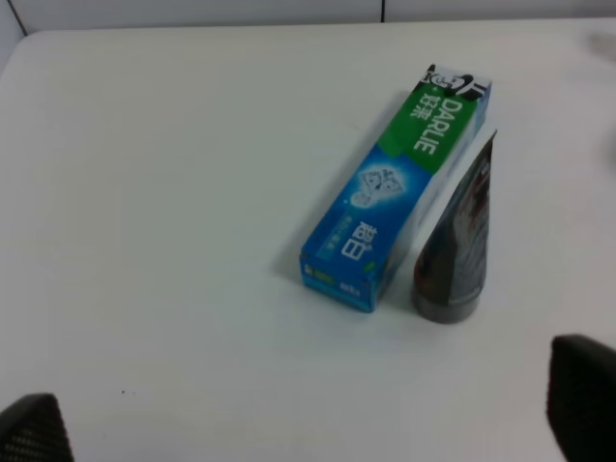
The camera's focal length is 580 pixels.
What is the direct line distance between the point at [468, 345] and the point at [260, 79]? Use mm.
347 mm
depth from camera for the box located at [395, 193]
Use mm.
437 mm
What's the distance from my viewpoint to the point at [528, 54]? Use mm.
623 mm
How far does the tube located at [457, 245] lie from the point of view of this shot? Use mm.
350 mm
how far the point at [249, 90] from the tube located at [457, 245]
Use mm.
323 mm
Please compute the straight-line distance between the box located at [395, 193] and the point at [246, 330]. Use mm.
148 mm
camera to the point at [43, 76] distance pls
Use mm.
615 mm
